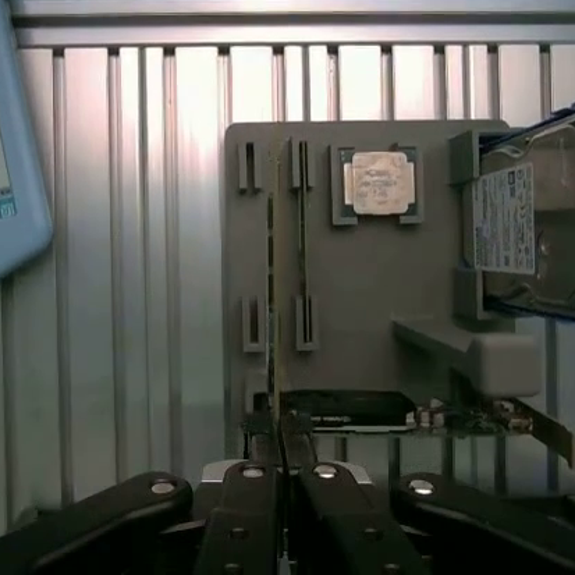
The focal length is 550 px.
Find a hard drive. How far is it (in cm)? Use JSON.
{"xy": [557, 244], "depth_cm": 27.7}
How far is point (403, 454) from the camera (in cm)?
40.1
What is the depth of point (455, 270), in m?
0.390
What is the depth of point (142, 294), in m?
0.395
